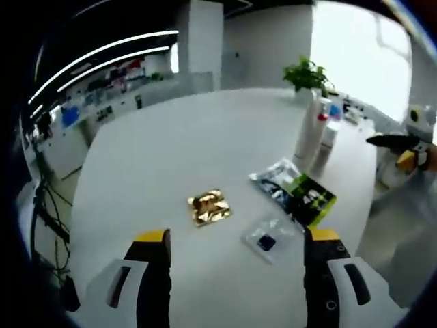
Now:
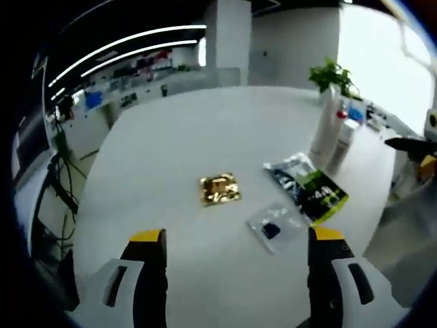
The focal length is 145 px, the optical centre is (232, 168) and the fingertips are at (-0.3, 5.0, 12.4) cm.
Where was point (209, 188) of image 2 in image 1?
[199, 208]
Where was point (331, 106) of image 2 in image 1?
[312, 110]
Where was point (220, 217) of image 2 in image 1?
[214, 236]
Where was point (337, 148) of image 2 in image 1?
[321, 151]
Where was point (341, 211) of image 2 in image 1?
[330, 213]
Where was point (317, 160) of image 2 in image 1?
[301, 164]
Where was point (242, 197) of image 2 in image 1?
[233, 213]
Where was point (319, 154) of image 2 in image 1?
[303, 157]
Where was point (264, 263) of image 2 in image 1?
[264, 274]
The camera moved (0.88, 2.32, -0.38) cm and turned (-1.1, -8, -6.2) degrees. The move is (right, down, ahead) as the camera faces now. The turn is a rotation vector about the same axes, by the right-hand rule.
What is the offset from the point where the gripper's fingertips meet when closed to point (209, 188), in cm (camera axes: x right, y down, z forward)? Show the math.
Same point in image 1: (199, 208)
Lens distortion: small
Without the rotation = (199, 208) rotated by (1.1, 8, 6.2) degrees = (216, 202)
Shift in y = 202 - 188 = 14 px
Pixels from centre = 202 - 168 = 34 px
Depth = (focal length · move down - pixels from centre · move ahead) / shift = (145 · 2.32 - 34 · (-0.38)) / 14 = (336.4 - (-12.92)) / 14 = 349.32 / 14 = 25.0 cm
Right of the camera ≈ -3.9 cm
Down from the camera ≈ 3.6 cm
Offset = (right, down, depth) - fingertips = (-3.9, 3.6, 25.0) - (-0.3, 5.0, 12.4) = (-3.6, -1.4, 12.6) cm
Would closing now pinch that exact spot? no
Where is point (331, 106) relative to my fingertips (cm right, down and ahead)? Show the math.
Same point in image 1: (312, 110)
Lens distortion: too large to triangulate
Depth by eye ≈ 20.7 cm
Right of the camera ≈ 18.5 cm
Down from the camera ≈ -11.4 cm
Offset = (right, down, depth) - fingertips = (18.5, -11.4, 20.7) - (-0.3, 5.0, 12.4) = (18.8, -16.4, 8.3) cm
Would closing now pinch that exact spot? no
